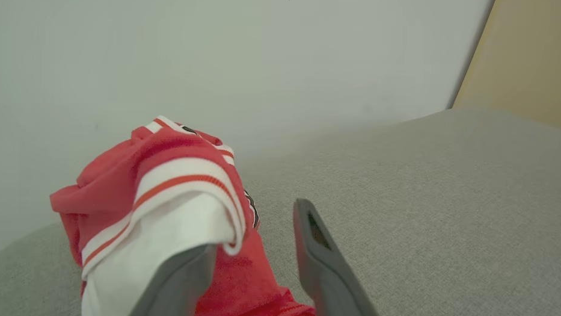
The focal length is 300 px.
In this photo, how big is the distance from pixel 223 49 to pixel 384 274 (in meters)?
0.452

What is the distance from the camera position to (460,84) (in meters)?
1.050

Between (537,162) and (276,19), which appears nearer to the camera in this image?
(537,162)

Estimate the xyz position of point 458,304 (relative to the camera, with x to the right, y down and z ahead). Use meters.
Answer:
(0.119, 0.098, 0.192)

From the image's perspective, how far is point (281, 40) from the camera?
58.3cm

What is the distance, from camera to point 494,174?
35.3cm

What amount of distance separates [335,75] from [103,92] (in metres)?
0.478

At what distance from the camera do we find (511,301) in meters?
0.195

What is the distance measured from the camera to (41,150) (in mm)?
423

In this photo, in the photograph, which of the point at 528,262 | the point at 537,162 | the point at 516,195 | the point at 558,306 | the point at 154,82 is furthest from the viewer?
the point at 154,82

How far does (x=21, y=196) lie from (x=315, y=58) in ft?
1.956

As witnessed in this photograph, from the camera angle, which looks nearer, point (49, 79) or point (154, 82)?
point (49, 79)

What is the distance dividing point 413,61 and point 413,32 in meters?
0.078

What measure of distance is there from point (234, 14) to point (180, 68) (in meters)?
0.127

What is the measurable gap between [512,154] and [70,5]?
613 mm

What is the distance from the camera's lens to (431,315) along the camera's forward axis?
0.606ft

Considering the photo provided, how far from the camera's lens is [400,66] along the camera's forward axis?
2.687ft

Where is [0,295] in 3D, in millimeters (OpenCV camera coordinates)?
(-224, 109, 202)

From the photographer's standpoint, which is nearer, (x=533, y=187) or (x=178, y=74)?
(x=533, y=187)

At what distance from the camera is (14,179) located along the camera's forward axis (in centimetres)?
41.5

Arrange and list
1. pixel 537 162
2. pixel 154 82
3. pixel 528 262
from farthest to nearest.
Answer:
pixel 154 82 → pixel 537 162 → pixel 528 262

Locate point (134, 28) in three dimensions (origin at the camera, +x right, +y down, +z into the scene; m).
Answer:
(-0.214, -0.190, 0.435)

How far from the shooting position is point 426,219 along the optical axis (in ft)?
0.895
